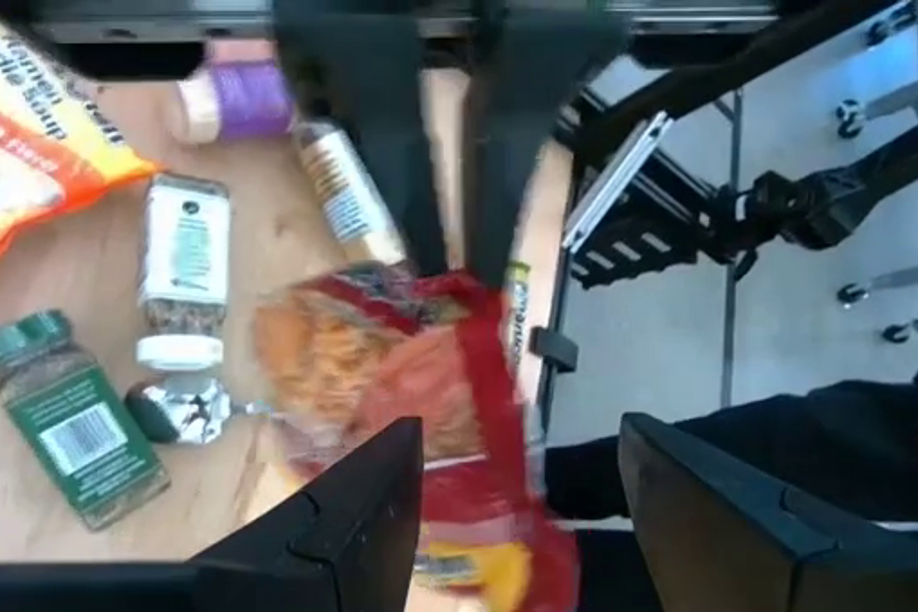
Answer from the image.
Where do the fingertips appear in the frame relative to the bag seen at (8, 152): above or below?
Below

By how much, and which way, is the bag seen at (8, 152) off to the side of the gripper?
Left by 0.237 m

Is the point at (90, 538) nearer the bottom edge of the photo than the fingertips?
Yes

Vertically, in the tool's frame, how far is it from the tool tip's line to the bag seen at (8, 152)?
Up by 0.041 m

